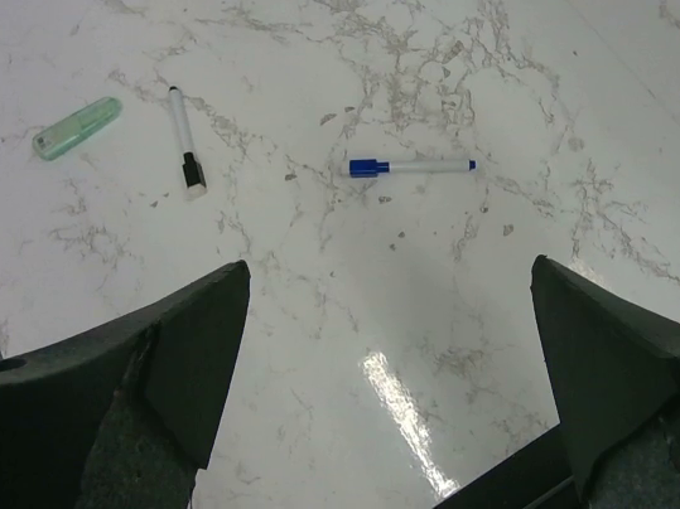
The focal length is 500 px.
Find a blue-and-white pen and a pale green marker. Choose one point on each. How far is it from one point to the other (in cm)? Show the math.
Blue-and-white pen: pixel (365, 168), depth ≈ 41.3 cm
Pale green marker: pixel (90, 119), depth ≈ 45.4 cm
Difference in the image plane ≈ 26.2 cm
Depth difference = 45.4 − 41.3 = 4.1 cm
Distance = √(difference in the image plane² + depth difference²) = √(26.2² + 4.1²) = 26.5 cm
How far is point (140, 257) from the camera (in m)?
0.427
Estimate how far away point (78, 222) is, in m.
0.441
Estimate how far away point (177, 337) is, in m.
0.099
